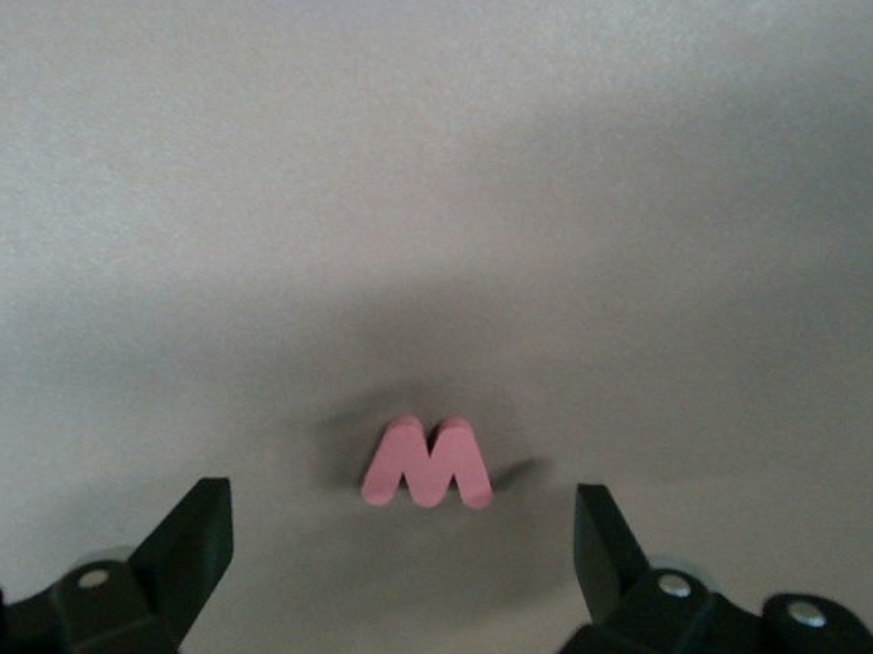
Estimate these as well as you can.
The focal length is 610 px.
<question>Estimate how far from the lens the pink-red foam letter is. (Unit: cm) Digits only.</question>
<answer>16.6</answer>
<question>Give the horizontal offset in the image from the fingertips to the pink-red foam letter. (Unit: cm) Digits only. Use signs: + is left.</question>
<answer>0.1</answer>
<question>Would the jaws have to travel up or down in the wrist-cam image to be aimed directly at the pink-red foam letter?</question>
<answer>up</answer>
